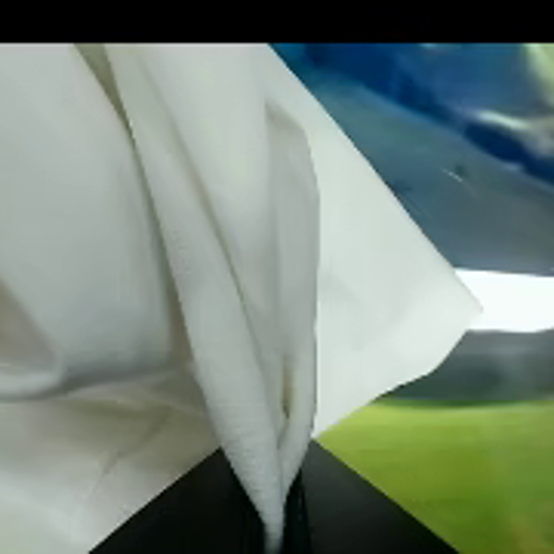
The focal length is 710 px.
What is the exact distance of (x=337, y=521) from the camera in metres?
0.120

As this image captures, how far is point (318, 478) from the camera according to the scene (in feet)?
0.452

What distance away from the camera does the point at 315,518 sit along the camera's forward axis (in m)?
0.119

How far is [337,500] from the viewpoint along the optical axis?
0.418ft

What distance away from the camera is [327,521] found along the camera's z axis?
0.390 feet
